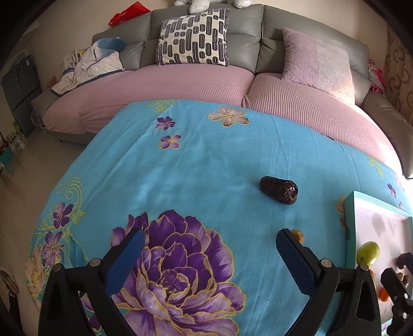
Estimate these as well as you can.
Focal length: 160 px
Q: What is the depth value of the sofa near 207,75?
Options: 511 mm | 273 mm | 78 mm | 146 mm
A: 511 mm
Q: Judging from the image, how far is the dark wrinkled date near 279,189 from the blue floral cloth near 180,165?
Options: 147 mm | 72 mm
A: 147 mm
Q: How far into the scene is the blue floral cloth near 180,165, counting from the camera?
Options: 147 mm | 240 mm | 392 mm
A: 240 mm
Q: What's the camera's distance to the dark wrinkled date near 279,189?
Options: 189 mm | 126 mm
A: 189 mm
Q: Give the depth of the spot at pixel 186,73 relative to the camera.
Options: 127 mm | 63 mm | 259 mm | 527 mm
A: 527 mm
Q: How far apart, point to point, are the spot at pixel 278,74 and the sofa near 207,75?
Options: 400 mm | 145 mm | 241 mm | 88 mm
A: 400 mm
